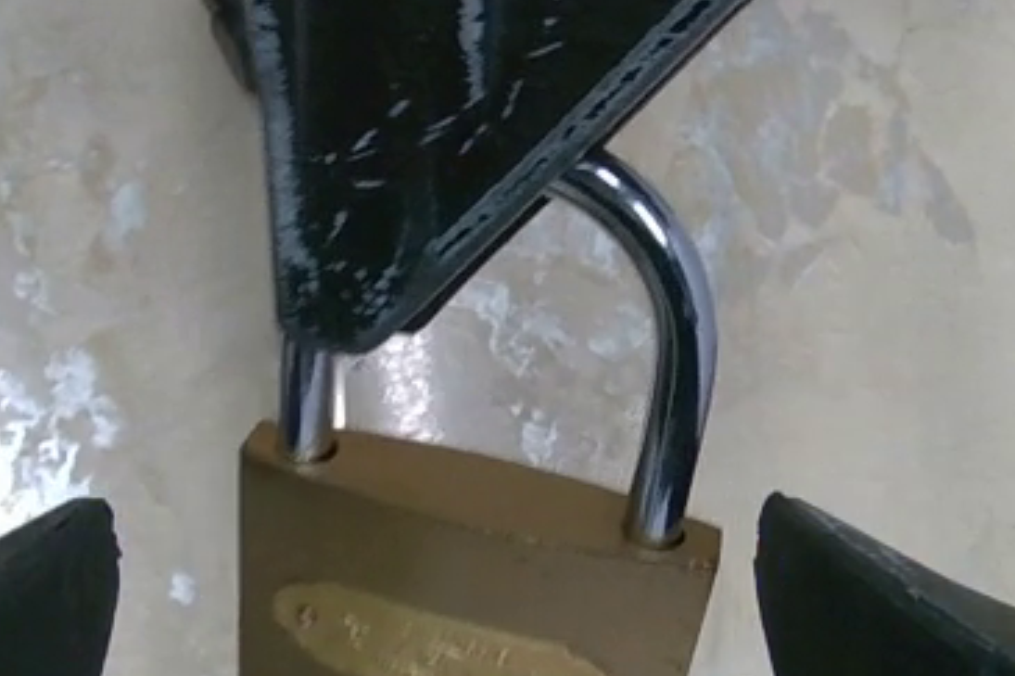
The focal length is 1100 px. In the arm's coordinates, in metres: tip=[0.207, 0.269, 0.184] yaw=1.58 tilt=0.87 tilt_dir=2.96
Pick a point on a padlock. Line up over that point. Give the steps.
Padlock: at (474, 621)
Going straight down, the gripper lands at: (434, 521)
Error right in the picture ≈ 0.001 m
Error up in the picture ≈ -0.009 m
Picture right, in the arm's axes = (cos(yaw), sin(yaw)) = (cos(1.58), sin(1.58)) = (-0.009, 1.000)
Picture up, in the arm's axes = (-sin(yaw), cos(yaw)) = (-1.000, -0.009)
Move = error right × picture right + error up × picture up = 0.001 × (-0.009, 1.000) + (-0.009) × (-1.000, -0.009) = (0.009, 0.001) m
Goal = tip + move = (0.207, 0.269) + (0.009, 0.001) = (0.216, 0.270) m
Length of the move = √(0.009² + 0.001²) = 0.009 m
Lined up already (within 0.02 m)? 0.009 < 0.02, so yes
